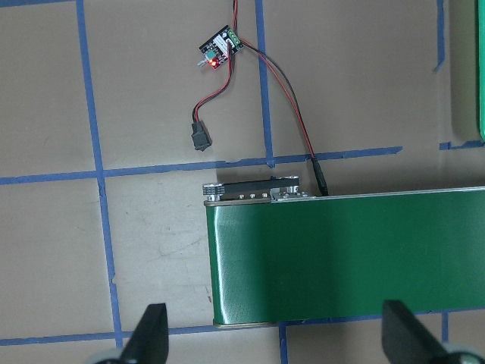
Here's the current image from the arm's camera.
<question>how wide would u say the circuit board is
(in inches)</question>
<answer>About 1.3 inches, judging by the image.</answer>
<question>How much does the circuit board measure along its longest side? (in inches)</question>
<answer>That's around 2.0 inches.</answer>
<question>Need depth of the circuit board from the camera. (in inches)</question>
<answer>That's 18.6 inches.</answer>
